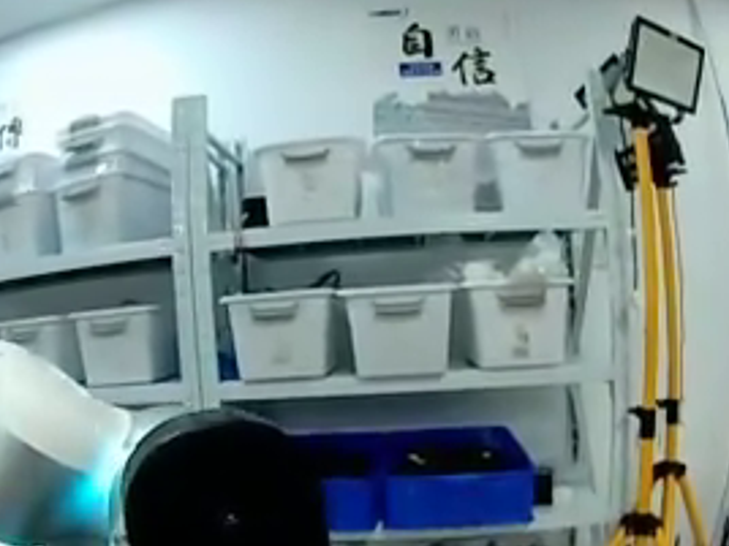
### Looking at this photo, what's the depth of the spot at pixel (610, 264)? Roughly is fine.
1.47 m from the camera.

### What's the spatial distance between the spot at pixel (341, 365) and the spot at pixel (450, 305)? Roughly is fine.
About 0.35 m apart.

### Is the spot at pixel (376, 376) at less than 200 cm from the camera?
Yep.

